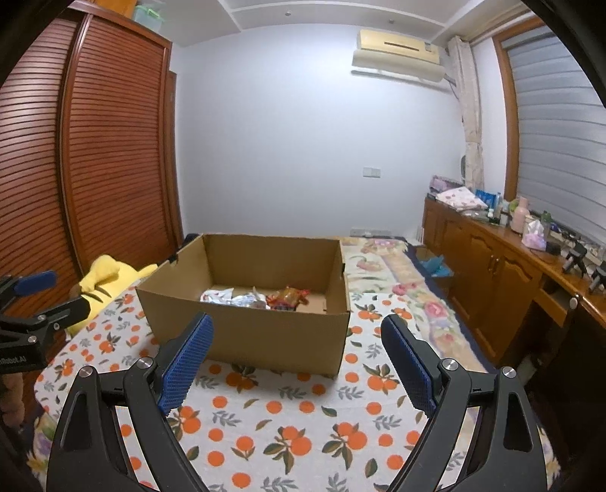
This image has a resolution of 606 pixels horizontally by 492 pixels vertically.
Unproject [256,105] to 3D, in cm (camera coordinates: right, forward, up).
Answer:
(-37.3, 183.3, 134.9)

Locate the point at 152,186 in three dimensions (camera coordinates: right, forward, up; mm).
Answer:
(-815, 1103, 365)

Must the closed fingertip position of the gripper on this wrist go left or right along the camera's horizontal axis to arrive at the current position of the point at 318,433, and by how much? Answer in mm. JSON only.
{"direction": "right", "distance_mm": 25}

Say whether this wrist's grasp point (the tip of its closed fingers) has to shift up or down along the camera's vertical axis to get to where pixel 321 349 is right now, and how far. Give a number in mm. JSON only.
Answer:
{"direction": "down", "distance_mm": 88}

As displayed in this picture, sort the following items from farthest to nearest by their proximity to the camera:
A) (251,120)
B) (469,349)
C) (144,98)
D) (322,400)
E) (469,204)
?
1. (251,120)
2. (469,204)
3. (144,98)
4. (469,349)
5. (322,400)

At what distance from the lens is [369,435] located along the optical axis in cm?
20.6

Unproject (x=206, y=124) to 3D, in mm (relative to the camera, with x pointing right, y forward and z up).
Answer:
(-888, 1919, 1244)

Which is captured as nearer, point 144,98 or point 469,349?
point 469,349

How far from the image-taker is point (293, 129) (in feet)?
6.278

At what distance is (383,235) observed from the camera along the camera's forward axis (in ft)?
7.411

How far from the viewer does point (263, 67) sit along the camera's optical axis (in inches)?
65.62

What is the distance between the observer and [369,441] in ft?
0.648

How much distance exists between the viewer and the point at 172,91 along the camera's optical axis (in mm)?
1658

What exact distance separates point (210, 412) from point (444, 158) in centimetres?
253.8

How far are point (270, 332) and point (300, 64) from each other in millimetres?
2277

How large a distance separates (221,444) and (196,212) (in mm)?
2404

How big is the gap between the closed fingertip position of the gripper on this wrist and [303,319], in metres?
0.135

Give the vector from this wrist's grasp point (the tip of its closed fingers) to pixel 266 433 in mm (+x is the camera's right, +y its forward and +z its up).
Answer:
(-37, 86, -181)

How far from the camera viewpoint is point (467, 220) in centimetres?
134.2

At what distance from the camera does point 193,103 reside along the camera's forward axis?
1.827 metres

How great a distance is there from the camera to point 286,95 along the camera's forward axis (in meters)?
1.782

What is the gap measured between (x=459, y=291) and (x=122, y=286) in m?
2.018

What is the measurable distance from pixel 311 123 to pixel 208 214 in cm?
137.7

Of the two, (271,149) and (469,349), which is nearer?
(469,349)

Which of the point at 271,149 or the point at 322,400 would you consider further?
the point at 271,149

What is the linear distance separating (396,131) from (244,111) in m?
1.430

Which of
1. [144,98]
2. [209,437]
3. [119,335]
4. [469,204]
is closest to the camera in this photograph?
[209,437]
